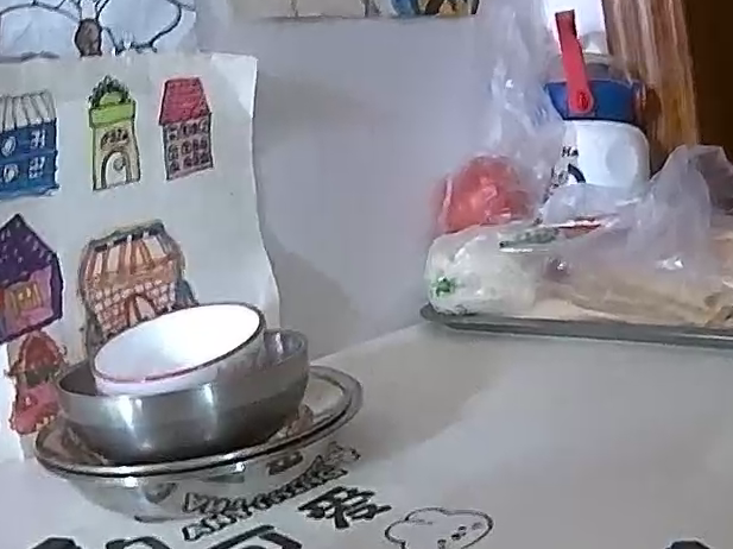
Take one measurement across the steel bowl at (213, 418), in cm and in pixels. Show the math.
True size ≈ 11.4 cm
Edges: (69, 421), (307, 383)
Size in pixels = sqrt((307 - 69)^2 + (421 - 383)^2) = 241 px
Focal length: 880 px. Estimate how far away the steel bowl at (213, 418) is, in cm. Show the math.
Distance from the camera = focal length * true size / size in pixels = 880 * 11.4 / 241 = 41.6 cm
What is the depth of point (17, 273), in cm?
48.2
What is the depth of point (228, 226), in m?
0.58
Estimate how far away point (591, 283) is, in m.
0.58
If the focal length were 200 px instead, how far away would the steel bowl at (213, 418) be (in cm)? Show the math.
Distance from the camera = focal length * true size / size in pixels = 200 * 11.4 / 241 = 9.5 cm
